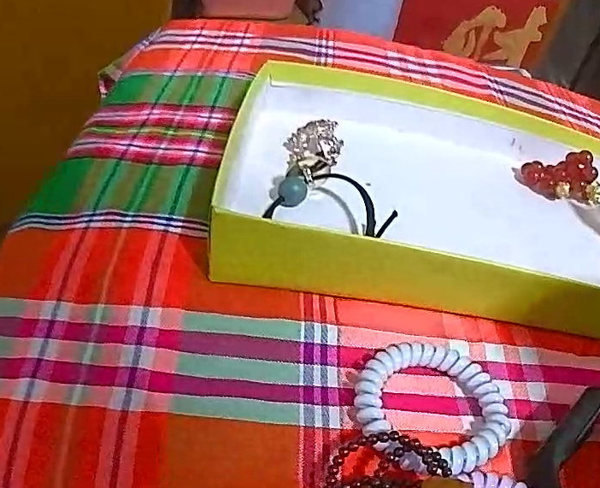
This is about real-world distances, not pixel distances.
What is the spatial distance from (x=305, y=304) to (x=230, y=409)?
54 mm

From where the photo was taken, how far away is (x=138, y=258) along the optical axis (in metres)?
0.207

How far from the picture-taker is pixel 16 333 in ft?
0.571

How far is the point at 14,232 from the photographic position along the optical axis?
0.214m

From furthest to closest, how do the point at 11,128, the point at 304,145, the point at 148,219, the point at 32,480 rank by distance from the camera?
the point at 11,128
the point at 304,145
the point at 148,219
the point at 32,480

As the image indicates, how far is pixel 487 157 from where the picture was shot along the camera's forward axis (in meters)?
0.307

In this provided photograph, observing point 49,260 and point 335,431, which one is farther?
point 49,260

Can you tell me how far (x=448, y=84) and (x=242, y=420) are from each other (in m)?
0.325

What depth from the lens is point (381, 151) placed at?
0.288 meters

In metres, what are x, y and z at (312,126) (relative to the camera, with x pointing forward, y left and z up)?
(0.284, -0.005, 0.064)

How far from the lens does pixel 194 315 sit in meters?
0.188

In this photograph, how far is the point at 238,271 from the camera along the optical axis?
19.7 centimetres

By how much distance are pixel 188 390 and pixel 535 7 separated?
1.284 meters

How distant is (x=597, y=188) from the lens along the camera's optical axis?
27.7cm

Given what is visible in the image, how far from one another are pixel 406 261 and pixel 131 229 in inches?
4.55

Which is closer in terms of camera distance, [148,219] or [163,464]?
[163,464]

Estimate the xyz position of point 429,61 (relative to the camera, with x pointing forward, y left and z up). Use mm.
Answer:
(418, -100, 159)

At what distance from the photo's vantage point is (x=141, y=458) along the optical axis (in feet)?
0.480

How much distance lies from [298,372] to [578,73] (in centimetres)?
198.1

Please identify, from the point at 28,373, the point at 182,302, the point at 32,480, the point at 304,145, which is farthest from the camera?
the point at 304,145

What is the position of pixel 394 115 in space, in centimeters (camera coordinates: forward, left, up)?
(30.7, -5.3, 7.8)

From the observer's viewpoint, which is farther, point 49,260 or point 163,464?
point 49,260

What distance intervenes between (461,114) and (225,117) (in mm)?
138
